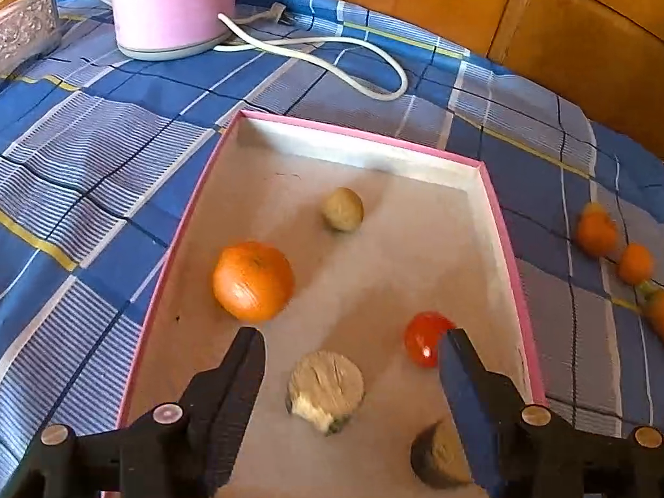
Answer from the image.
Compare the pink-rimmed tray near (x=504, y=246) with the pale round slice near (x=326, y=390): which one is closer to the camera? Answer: pale round slice
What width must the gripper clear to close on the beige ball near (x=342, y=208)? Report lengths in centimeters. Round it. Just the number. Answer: 3
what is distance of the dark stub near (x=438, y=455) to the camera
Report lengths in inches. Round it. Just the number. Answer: 6
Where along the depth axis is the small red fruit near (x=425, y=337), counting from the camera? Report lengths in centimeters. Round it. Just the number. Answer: 19
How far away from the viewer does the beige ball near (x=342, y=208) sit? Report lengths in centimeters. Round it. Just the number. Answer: 24
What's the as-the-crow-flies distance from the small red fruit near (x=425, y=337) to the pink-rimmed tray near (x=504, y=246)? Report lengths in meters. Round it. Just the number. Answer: 0.09
